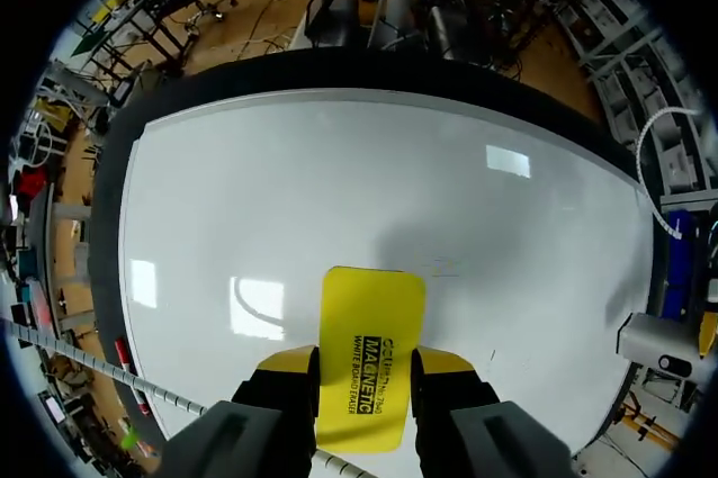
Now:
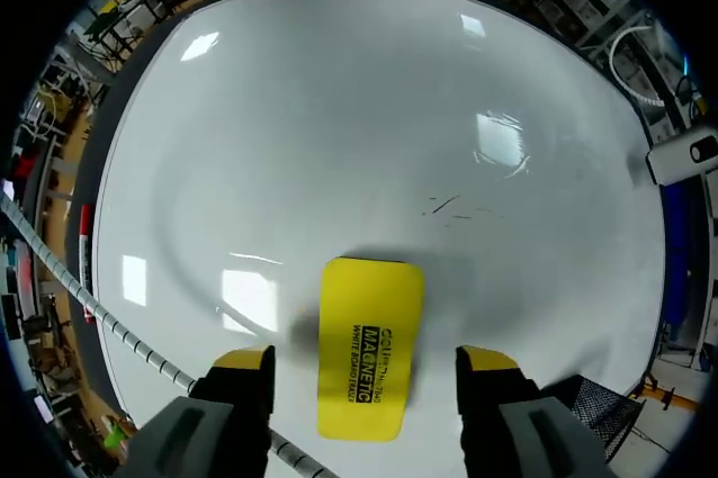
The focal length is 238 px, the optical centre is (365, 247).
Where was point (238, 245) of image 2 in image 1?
hidden
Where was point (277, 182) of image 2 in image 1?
hidden
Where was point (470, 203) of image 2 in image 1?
hidden
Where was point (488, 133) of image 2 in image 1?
hidden
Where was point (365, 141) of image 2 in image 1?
hidden
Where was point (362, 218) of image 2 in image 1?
hidden
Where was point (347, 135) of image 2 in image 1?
hidden
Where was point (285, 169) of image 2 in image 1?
hidden
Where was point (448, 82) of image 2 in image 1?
hidden
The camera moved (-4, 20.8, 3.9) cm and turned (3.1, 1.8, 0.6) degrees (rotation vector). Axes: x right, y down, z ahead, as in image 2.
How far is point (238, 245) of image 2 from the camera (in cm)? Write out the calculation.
In image 1: hidden, so can't triangulate
Depth by eye ~ 13.3 cm
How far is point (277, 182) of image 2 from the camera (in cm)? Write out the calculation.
In image 1: hidden, so can't triangulate
Depth by eye ~ 13.5 cm
